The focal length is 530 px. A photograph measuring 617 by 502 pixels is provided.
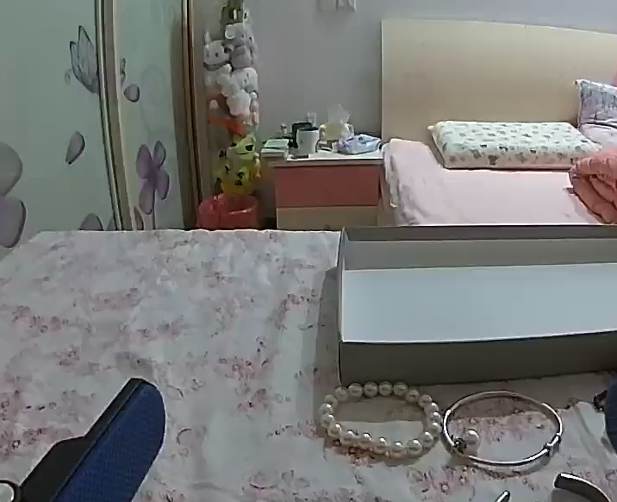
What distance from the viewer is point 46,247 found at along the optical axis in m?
0.598

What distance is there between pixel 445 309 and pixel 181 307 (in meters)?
0.223

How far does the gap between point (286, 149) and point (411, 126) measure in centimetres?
58.0

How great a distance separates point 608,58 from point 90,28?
87.61 inches

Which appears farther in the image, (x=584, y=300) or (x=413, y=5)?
(x=413, y=5)

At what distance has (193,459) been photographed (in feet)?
0.917

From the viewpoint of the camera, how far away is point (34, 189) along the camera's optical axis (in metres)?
1.201

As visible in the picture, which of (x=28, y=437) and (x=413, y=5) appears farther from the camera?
(x=413, y=5)

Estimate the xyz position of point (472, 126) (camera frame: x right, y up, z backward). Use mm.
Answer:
(701, 539, -2174)

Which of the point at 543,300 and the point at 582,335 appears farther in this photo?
the point at 543,300

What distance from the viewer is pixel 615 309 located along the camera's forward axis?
39.8 cm

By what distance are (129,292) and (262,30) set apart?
2083mm

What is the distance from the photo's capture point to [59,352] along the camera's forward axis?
1.259 feet

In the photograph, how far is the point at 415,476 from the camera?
0.261m

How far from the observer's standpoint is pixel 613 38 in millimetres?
2098

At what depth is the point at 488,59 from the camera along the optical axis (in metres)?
2.194

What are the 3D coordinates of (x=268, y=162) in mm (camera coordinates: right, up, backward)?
(-169, 362, -2177)

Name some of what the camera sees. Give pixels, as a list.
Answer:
- thin silver bangle (501, 431)
